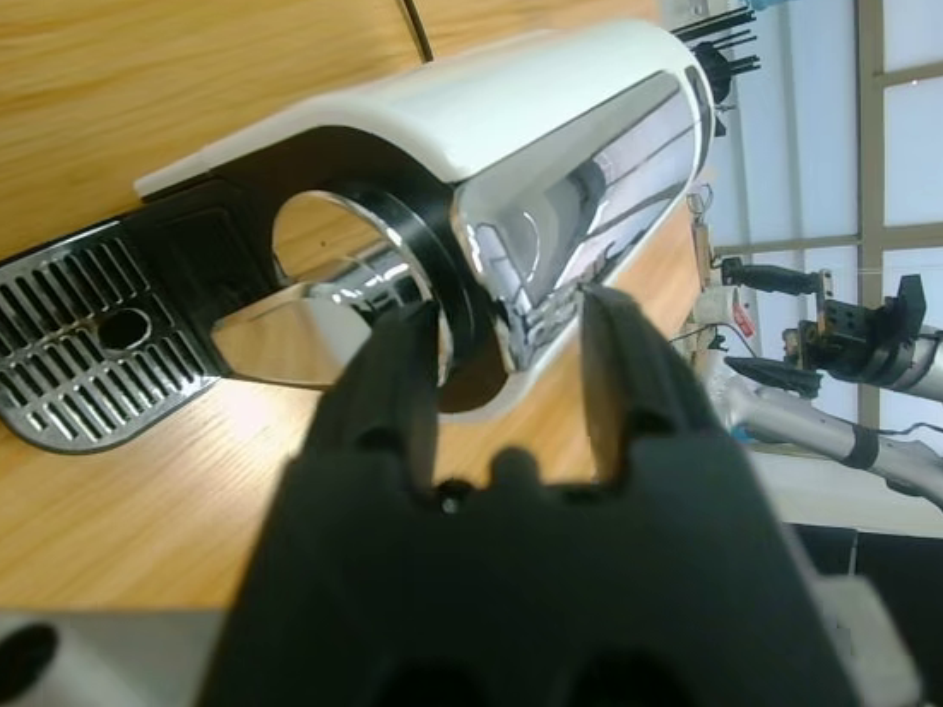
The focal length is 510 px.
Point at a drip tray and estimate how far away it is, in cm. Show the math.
Pixel: (72, 343)
Endpoints: (13, 258), (136, 435)
Size in pixels = √((136 − 13)² + (435 − 258)²) = 216 px
Actual size ≈ 8.5 cm
Depth = focal length × actual size ÷ size in pixels = 510 × 8.5 ÷ 216 = 20.1 cm
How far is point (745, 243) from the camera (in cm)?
255.0
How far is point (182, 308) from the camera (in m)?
0.23
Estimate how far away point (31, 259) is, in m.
0.19
